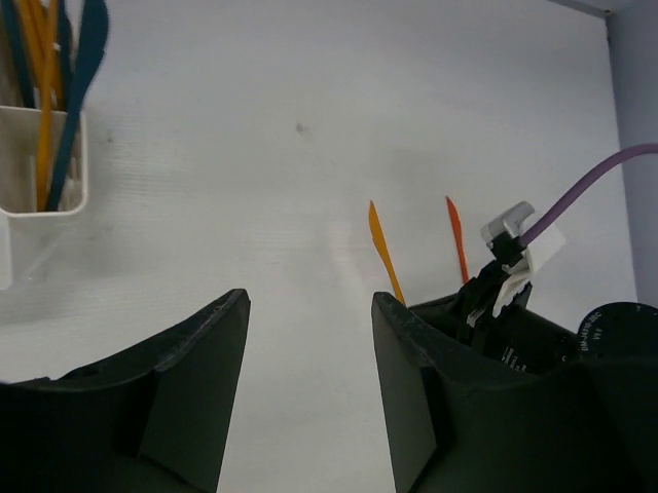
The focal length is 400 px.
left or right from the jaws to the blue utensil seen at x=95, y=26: left
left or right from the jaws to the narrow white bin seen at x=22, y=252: left
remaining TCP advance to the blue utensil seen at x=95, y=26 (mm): 131
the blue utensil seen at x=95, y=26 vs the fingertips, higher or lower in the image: higher
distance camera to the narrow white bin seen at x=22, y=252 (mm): 324
